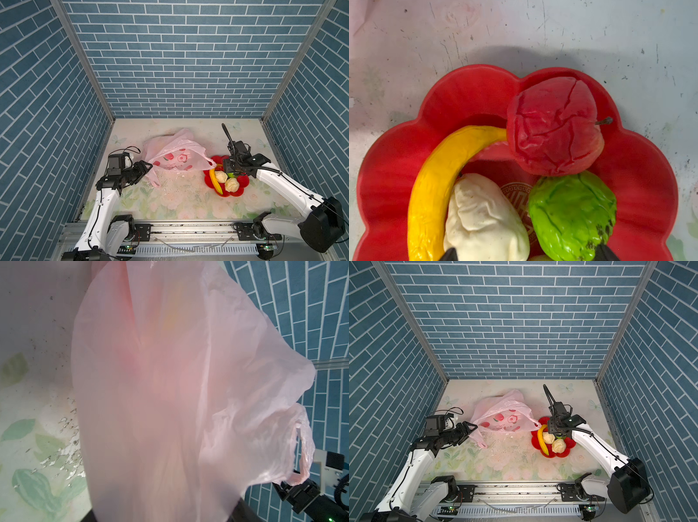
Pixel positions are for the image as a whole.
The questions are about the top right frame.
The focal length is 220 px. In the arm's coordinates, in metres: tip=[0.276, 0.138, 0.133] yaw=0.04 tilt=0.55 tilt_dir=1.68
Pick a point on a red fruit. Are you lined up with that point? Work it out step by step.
Red fruit: at (554, 126)
Spot straight below the gripper: (526, 211)
Offset right in the image ~ 0.019 m
Offset up in the image ~ 0.058 m
Image right, in the arm's axes = (cos(yaw), sin(yaw)) = (cos(0.04), sin(0.04)) = (0.999, 0.040)
Image up, in the arm's axes = (-sin(yaw), cos(yaw)) = (-0.040, 0.999)
Move = offset right * image right + offset up * image up = 0.019 * (0.999, 0.040) + 0.058 * (-0.040, 0.999) = (0.017, 0.059) m
New position = tip + move = (0.276, 0.138) + (0.017, 0.059) = (0.293, 0.197) m
Distance to move = sqrt(0.017**2 + 0.059**2) = 0.061 m
Lined up (within 0.02 m)? 0.061 >= 0.02, so no
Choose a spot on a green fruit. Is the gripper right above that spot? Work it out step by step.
Green fruit: at (572, 219)
Spot straight below the gripper: (526, 211)
Offset right in the image ~ 0.033 m
Offset up in the image ~ 0.000 m
Image right, in the arm's axes = (cos(yaw), sin(yaw)) = (cos(0.04), sin(0.04)) = (0.999, 0.040)
Image up, in the arm's axes = (-sin(yaw), cos(yaw)) = (-0.040, 0.999)
Move = offset right * image right + offset up * image up = 0.033 * (0.999, 0.040) + 0.000 * (-0.040, 0.999) = (0.033, 0.001) m
New position = tip + move = (0.276, 0.138) + (0.033, 0.001) = (0.309, 0.139) m
Distance to move = sqrt(0.033**2 + 0.001**2) = 0.033 m
Lined up (within 0.02 m)? 0.033 >= 0.02, so no
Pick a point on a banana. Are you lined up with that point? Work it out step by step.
Banana: at (431, 199)
Spot straight below the gripper: (526, 211)
Offset right in the image ~ -0.071 m
Offset up in the image ~ 0.011 m
Image right, in the arm's axes = (cos(yaw), sin(yaw)) = (cos(0.04), sin(0.04)) = (0.999, 0.040)
Image up, in the arm's axes = (-sin(yaw), cos(yaw)) = (-0.040, 0.999)
Move = offset right * image right + offset up * image up = -0.071 * (0.999, 0.040) + 0.011 * (-0.040, 0.999) = (-0.071, 0.008) m
New position = tip + move = (0.276, 0.138) + (-0.071, 0.008) = (0.205, 0.146) m
Distance to move = sqrt((-0.071)**2 + 0.008**2) = 0.071 m
Lined up (within 0.02 m)? 0.071 >= 0.02, so no
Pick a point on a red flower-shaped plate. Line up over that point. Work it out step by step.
Red flower-shaped plate: at (644, 199)
Spot straight below the gripper: (526, 211)
Offset right in the image ~ 0.098 m
Offset up in the image ~ 0.006 m
Image right, in the arm's axes = (cos(yaw), sin(yaw)) = (cos(0.04), sin(0.04)) = (0.999, 0.040)
Image up, in the arm's axes = (-sin(yaw), cos(yaw)) = (-0.040, 0.999)
Move = offset right * image right + offset up * image up = 0.098 * (0.999, 0.040) + 0.006 * (-0.040, 0.999) = (0.098, 0.010) m
New position = tip + move = (0.276, 0.138) + (0.098, 0.010) = (0.374, 0.148) m
Distance to move = sqrt(0.098**2 + 0.010**2) = 0.099 m
Lined up before moving (within 0.02 m)? 0.099 >= 0.02, so no
